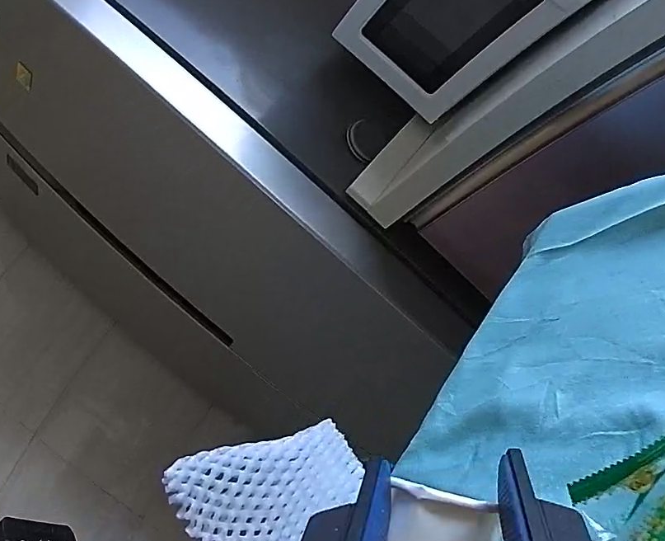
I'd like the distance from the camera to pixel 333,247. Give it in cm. 73.6 cm
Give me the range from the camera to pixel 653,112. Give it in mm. 441 mm
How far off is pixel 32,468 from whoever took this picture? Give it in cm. 118.6 cm
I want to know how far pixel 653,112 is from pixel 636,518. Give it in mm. 465 mm
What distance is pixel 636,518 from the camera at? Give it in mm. 132 mm
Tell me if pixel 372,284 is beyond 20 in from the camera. yes
